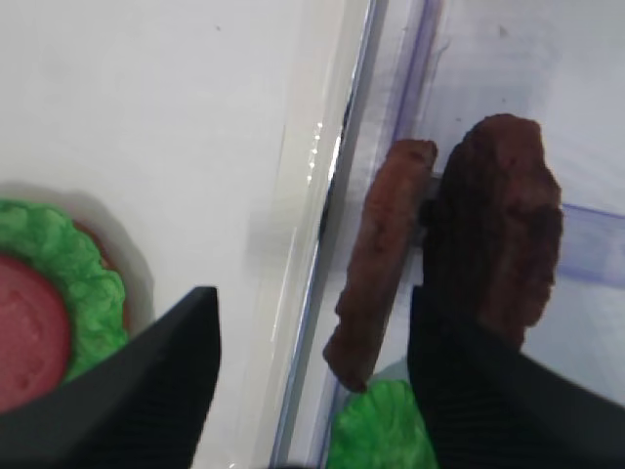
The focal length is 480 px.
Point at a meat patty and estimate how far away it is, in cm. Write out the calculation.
Location: (400, 183)
Edge pixels: (341, 382), (411, 141)
Apparent span = √((411 − 341)² + (382 − 141)²) = 251 px
Actual span ≈ 8.2 cm
Distance = focal length × actual span ÷ apparent span = 480 × 8.2 ÷ 251 = 15.7 cm
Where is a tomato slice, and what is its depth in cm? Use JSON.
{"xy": [35, 331], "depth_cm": 20.3}
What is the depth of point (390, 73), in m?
0.213
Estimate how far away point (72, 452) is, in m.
0.054
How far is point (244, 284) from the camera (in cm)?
23.3
